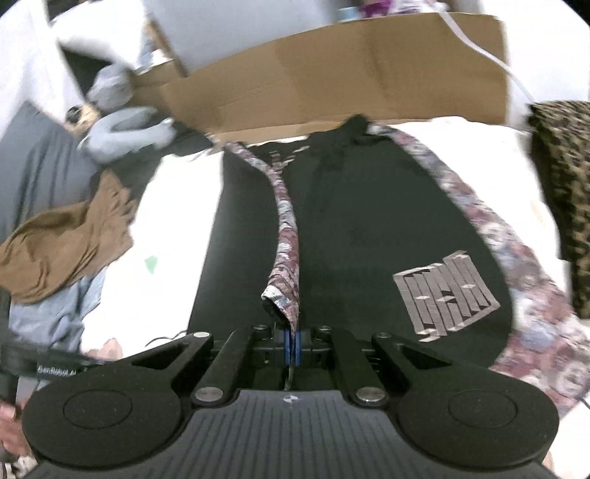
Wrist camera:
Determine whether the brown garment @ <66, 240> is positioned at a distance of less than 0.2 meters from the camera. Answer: no
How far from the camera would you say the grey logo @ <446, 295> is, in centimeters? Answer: 23.4 centimeters
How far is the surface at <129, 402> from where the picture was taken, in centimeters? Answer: 4.6 centimeters
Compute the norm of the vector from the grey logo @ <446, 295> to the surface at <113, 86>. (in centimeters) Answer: 96.0 centimeters
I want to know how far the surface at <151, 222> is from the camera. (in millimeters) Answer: 525 millimeters
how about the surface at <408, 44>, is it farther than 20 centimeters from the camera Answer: yes
